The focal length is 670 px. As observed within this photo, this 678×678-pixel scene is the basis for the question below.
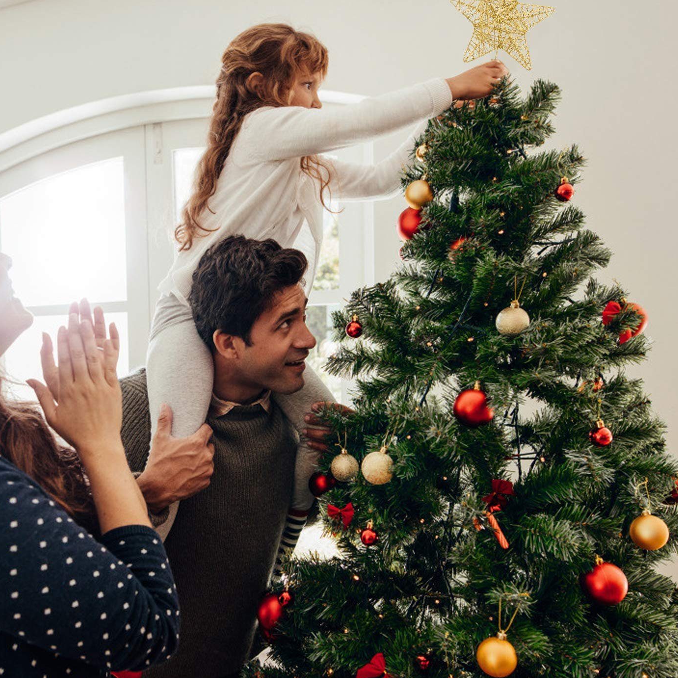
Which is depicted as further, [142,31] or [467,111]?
[142,31]

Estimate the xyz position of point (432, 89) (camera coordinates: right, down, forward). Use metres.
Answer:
(0.17, -0.45, 1.19)

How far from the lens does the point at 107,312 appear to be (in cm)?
258

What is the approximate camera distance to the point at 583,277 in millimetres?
1064

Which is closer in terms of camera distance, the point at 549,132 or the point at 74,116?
the point at 549,132

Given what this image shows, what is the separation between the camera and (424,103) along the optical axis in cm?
120

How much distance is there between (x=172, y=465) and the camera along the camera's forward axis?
3.98 feet

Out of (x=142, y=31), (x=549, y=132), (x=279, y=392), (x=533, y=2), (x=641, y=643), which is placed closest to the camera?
(x=641, y=643)

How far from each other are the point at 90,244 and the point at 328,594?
199 centimetres

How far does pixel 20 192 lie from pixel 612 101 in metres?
2.25

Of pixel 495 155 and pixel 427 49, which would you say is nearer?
pixel 495 155

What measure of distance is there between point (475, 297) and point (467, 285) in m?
0.03

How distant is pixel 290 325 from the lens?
134cm

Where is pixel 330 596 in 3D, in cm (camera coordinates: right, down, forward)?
(-1, 43, 111)

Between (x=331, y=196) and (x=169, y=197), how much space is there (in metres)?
1.06

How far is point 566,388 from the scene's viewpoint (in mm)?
1006

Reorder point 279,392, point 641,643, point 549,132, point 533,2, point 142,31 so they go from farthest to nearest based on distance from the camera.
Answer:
point 142,31 > point 533,2 > point 279,392 > point 549,132 > point 641,643

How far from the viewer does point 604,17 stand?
1786 millimetres

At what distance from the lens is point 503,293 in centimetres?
103

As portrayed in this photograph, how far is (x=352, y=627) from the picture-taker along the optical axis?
1047mm

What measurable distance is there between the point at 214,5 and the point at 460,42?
85cm

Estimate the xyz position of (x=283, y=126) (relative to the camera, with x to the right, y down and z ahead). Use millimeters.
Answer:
(-111, -427, 1330)

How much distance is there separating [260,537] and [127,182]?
160 cm
